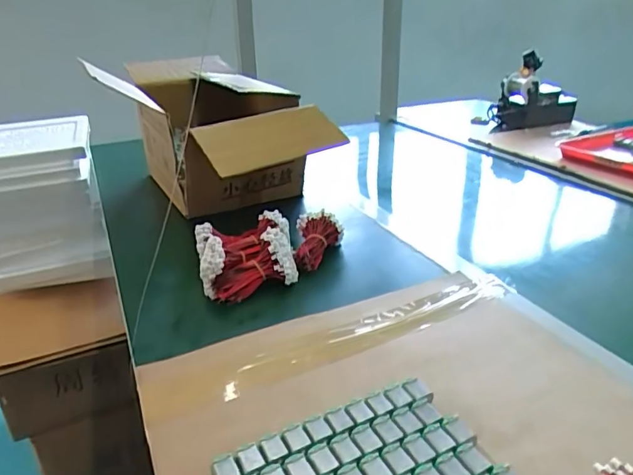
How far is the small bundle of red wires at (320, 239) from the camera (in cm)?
69.0
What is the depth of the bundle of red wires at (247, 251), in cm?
64.5
